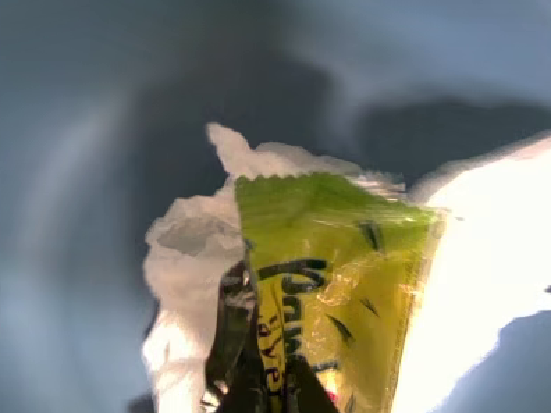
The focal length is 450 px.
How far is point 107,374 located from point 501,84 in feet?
0.51

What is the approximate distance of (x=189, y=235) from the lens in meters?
0.14

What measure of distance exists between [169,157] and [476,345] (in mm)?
113

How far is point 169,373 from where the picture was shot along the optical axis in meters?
0.14

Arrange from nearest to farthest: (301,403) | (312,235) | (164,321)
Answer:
1. (301,403)
2. (312,235)
3. (164,321)

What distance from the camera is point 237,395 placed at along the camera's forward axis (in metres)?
0.07

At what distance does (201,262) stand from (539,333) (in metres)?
0.11

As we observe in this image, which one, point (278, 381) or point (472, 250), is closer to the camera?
point (278, 381)

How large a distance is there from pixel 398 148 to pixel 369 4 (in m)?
0.05

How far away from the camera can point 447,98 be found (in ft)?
0.47

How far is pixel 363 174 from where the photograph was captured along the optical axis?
0.14 metres

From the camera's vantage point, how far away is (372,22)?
0.14 metres

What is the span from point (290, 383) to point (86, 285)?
0.09 meters

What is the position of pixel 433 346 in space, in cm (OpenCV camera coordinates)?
(4.9, 4.4, 13.8)

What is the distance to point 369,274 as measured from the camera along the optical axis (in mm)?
106

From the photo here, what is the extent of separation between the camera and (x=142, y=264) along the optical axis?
0.456ft

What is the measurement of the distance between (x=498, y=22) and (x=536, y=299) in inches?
3.49

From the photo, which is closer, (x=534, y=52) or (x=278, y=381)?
(x=278, y=381)

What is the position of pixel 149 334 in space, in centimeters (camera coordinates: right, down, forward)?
(-3.9, 4.0, 13.9)

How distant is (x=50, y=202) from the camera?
5.38 inches

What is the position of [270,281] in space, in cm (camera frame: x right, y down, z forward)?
(-0.1, 1.6, 9.6)

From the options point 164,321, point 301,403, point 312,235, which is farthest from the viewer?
point 164,321

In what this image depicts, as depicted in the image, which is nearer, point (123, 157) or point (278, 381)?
point (278, 381)
